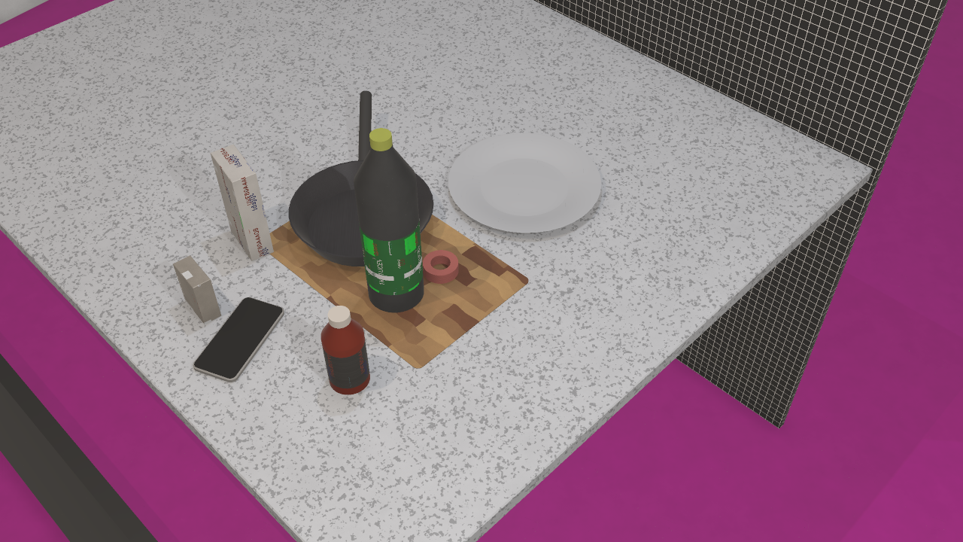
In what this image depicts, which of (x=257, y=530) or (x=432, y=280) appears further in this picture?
(x=257, y=530)

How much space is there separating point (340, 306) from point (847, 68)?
978 mm

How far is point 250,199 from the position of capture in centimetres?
147.0

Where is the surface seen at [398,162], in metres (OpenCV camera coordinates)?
(-0.114, -0.149, 1.302)

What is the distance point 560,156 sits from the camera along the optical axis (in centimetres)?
172.0

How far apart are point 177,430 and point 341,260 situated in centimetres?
99.9

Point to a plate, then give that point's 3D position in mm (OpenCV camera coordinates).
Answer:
(524, 182), at (76, -156, 1681)

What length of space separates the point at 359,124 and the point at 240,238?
1.035 ft

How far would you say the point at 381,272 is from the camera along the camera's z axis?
1.412 meters

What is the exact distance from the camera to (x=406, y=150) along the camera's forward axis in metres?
1.751

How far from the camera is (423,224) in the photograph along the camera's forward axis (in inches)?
61.87

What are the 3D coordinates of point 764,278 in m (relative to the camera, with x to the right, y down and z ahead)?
(0.611, 0.015, 2.050)

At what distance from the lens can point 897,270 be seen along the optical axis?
8.676 feet

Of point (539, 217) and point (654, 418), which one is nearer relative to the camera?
point (539, 217)

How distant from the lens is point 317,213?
1625 mm

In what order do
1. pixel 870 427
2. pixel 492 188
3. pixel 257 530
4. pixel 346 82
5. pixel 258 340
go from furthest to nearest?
pixel 870 427
pixel 257 530
pixel 346 82
pixel 492 188
pixel 258 340

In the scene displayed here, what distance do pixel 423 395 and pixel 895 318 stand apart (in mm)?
1656

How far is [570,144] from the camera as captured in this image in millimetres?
1731
